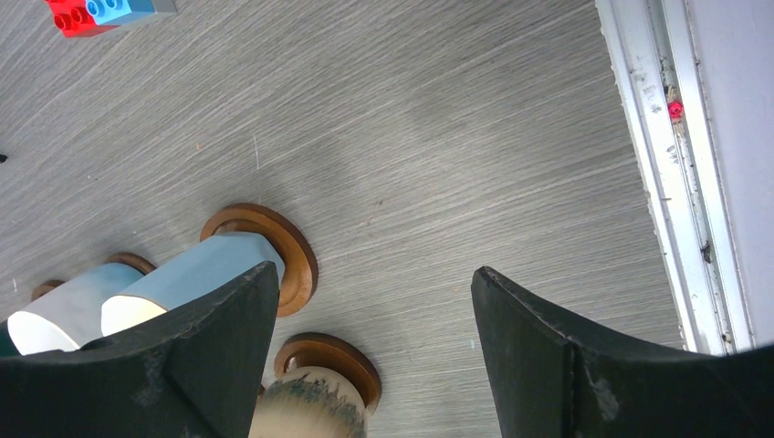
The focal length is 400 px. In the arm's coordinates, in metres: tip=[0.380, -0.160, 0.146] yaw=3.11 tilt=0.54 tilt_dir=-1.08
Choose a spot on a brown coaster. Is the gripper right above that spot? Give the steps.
Brown coaster: at (310, 349)
Going straight down, the gripper lands at: (433, 173)
Error right in the image ≈ -0.105 m
Error up in the image ≈ -0.175 m
Image right, in the arm's axes = (cos(yaw), sin(yaw)) = (cos(3.11), sin(3.11)) = (-1.000, 0.032)
Image up, in the arm's axes = (-sin(yaw), cos(yaw)) = (-0.032, -1.000)
Move = error right · image right + error up · image up = -0.105 · (-1.000, 0.032) + (-0.175) · (-0.032, -1.000) = (0.111, 0.172) m
New position = tip + move = (0.380, -0.160) + (0.111, 0.172) = (0.491, 0.012) m
Length of the move = √(0.111² + 0.172²) = 0.205 m
Lined up (within 0.02 m)? 0.205 ≥ 0.02, so no
